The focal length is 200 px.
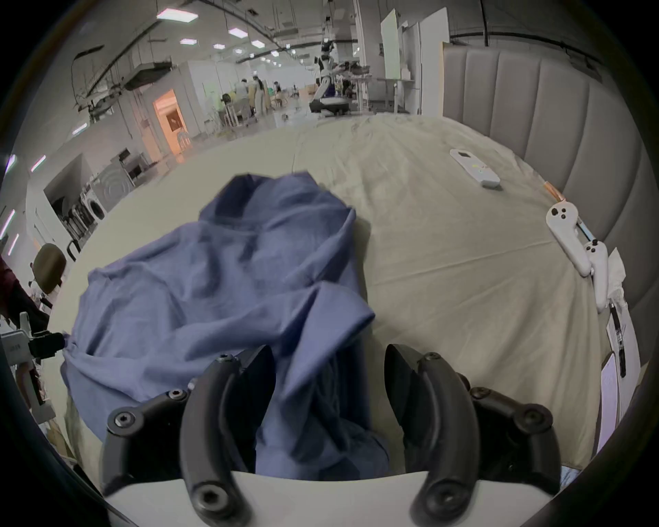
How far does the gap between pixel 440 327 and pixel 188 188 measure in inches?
23.18

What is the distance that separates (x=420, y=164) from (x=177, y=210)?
50.6cm

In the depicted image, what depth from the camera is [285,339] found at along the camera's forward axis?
165 mm

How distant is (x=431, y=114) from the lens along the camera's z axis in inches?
75.31

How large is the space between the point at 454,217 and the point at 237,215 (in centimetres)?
28.5

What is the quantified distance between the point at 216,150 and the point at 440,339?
918 mm

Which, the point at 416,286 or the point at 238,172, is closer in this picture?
the point at 416,286

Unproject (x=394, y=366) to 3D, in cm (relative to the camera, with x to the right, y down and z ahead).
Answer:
(4.5, 7.1, 11.7)

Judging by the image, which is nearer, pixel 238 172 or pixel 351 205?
pixel 351 205

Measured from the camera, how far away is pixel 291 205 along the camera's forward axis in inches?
8.96

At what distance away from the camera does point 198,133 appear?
458.0 centimetres

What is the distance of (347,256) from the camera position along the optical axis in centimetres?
18.1

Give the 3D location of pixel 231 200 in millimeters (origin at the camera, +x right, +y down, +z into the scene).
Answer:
(-137, -88, 240)

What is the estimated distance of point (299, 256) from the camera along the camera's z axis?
0.18 meters

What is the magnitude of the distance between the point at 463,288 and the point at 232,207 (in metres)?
0.29

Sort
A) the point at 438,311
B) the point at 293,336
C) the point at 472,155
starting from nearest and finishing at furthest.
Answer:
the point at 438,311 → the point at 293,336 → the point at 472,155

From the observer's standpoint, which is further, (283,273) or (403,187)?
(403,187)

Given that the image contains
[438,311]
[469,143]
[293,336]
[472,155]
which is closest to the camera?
[438,311]

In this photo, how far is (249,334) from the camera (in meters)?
0.17

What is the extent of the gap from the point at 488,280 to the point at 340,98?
12.778ft

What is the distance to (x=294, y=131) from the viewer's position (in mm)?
560

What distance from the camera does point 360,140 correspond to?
414 millimetres

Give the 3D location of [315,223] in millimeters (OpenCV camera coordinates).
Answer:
(-14, -42, 201)
